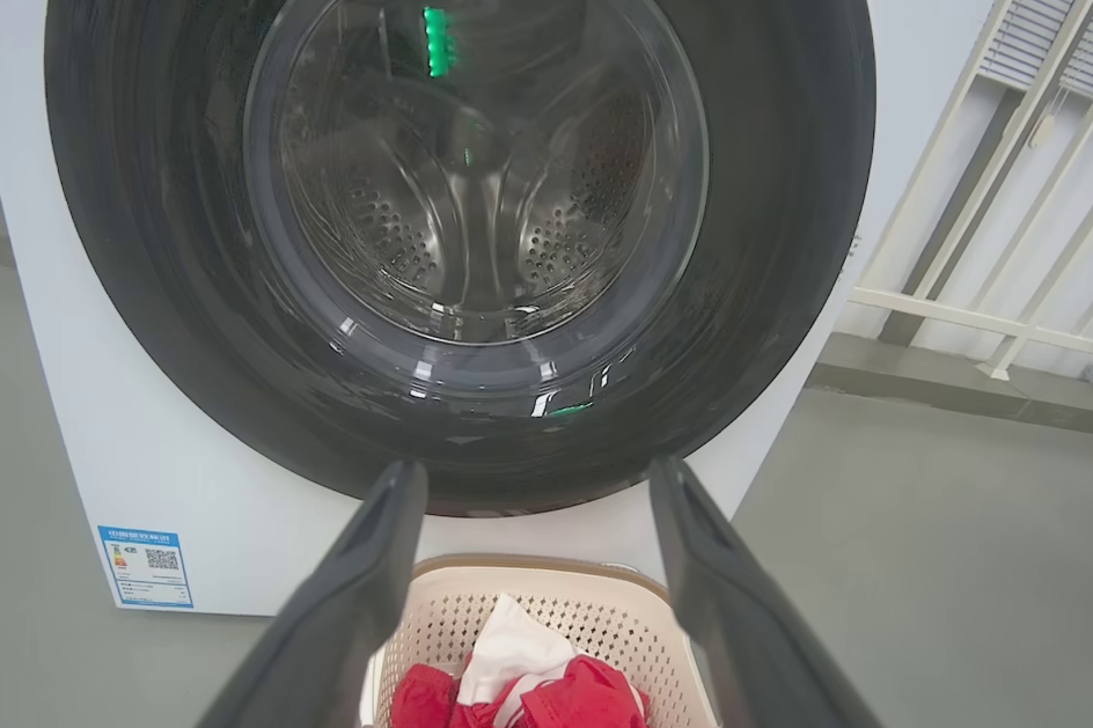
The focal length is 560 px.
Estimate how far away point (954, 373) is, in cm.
152.6
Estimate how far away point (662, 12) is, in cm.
33.0
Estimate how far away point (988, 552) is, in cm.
107.1
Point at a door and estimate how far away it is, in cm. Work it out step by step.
Position in the image: (778, 210)
Edges: (85, 248), (846, 248)
Apparent span = 846 - 85 = 761 px
Physical span ≈ 48.8 cm
Depth = focal length × physical span / apparent span = 560 × 48.8 / 761 = 35.9 cm
